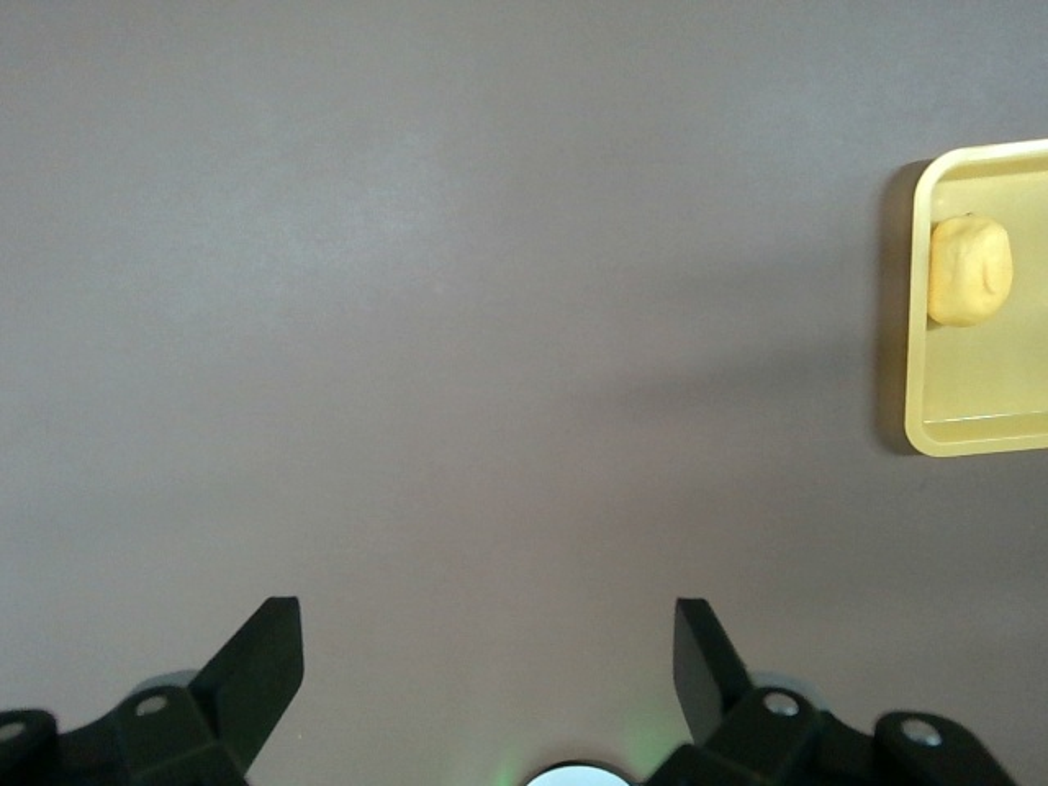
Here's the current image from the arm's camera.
1. Find the depth of the tray near (983,385). Tell me briefly.
22.2 inches.
2. How long does the potato near (970,271) measure from end to end? Tell me briefly.
Estimated 3.5 inches.
3. Depth to the potato near (970,271), please. Tell me briefly.
19.7 inches.
